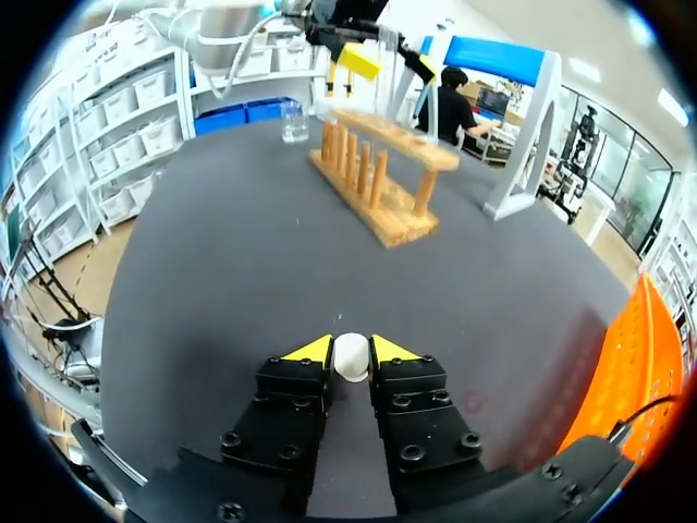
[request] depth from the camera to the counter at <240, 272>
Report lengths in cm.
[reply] It's roughly 18.3 cm from the lens.
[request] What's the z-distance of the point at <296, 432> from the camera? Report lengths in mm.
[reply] Estimated at 61 mm.
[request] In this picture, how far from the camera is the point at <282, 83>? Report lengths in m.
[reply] Maybe 1.743 m.
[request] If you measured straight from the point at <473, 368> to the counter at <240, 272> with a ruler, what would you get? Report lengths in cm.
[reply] Straight line: 20.1 cm.
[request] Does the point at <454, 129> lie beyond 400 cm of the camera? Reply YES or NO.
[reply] NO
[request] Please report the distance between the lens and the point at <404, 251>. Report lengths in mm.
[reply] 215 mm.
